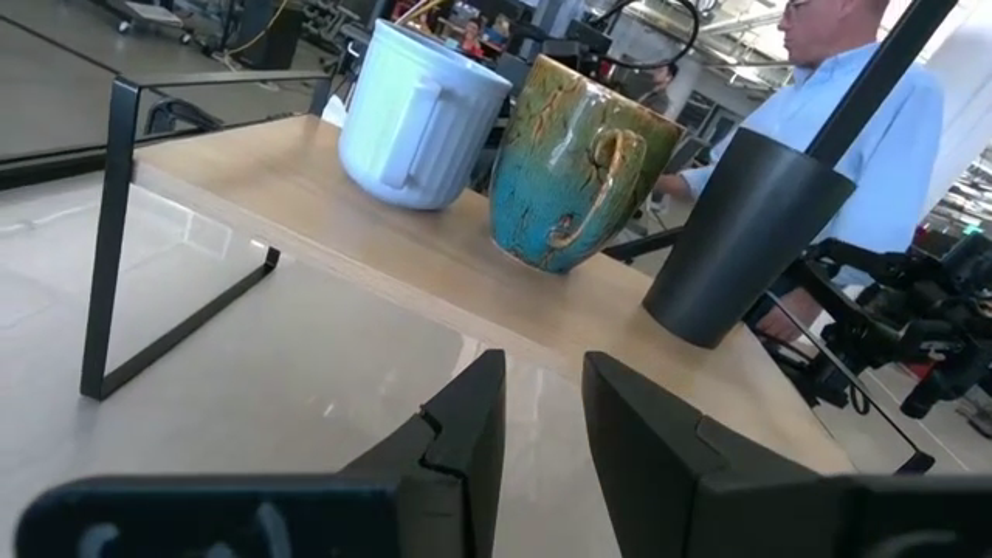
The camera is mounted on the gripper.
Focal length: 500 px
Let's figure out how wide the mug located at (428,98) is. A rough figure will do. 3 inches
